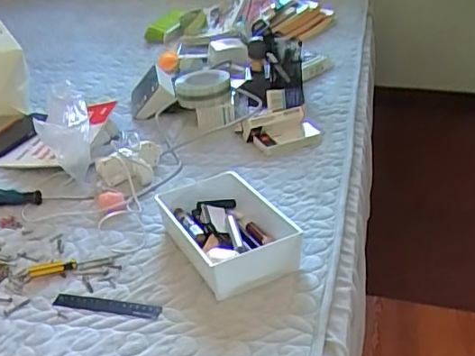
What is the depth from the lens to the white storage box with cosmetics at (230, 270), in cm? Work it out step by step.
Opposite edges: (155, 196), (298, 269)
Actual size parallel to the image plane: about 24.3 cm
Size in pixels = sqrt((298 - 155)^2 + (269 - 196)^2) = 161 px
Focal length: about 550 px
Depth = focal length * actual size / size in pixels = 550 * 24.3 / 161 = 83.0 cm
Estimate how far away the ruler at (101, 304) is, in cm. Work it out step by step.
Opposite edges: (55, 299), (160, 313)
Actual size parallel to the image plane: about 14.6 cm
Size in pixels = sqrt((160 - 55)^2 + (313 - 299)^2) = 106 px
Depth = focal length * actual size / size in pixels = 550 * 14.6 / 106 = 75.8 cm
